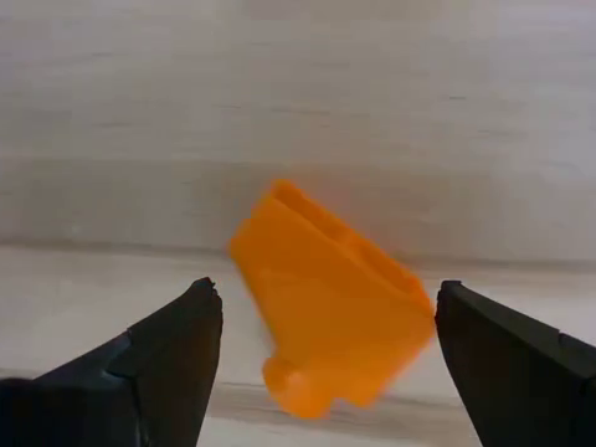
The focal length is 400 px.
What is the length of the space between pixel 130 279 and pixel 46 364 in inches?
2.23

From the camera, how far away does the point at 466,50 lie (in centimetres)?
12.0

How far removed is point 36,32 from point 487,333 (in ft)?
0.506

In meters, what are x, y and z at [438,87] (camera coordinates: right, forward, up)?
(0.043, 0.124, 0.042)

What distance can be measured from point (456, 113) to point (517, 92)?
0.019 meters

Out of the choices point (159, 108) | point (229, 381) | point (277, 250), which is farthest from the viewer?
point (229, 381)

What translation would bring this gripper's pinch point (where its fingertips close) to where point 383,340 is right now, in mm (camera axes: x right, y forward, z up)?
(15, 4, -13)

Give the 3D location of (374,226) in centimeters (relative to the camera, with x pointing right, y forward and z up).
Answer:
(2.6, 13.7, -0.1)

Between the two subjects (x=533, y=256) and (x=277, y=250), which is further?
(x=533, y=256)

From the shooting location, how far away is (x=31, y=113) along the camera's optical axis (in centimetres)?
13.4

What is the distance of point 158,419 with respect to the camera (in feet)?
0.216

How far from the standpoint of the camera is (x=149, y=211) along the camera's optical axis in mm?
141

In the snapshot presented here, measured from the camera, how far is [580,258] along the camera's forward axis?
0.135 metres

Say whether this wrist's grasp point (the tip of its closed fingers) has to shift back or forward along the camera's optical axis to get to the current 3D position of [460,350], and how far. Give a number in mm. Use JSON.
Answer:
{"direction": "back", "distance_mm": 18}

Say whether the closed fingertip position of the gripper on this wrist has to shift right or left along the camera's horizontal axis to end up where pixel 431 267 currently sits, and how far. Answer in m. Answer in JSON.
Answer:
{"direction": "right", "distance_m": 0.037}

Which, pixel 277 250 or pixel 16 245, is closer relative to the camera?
pixel 277 250

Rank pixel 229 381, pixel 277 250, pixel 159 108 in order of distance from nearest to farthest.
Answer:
pixel 277 250 → pixel 159 108 → pixel 229 381

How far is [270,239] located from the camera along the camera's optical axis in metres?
0.108

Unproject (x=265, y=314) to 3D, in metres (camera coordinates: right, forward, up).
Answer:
(-0.009, 0.114, -0.026)

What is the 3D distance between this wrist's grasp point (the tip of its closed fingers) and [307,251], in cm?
1.4

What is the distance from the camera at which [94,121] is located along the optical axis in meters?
0.133

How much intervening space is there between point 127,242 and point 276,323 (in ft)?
0.220

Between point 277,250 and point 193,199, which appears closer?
point 277,250

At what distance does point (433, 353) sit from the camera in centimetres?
14.9

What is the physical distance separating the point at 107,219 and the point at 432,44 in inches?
4.81

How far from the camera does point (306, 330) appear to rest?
114mm
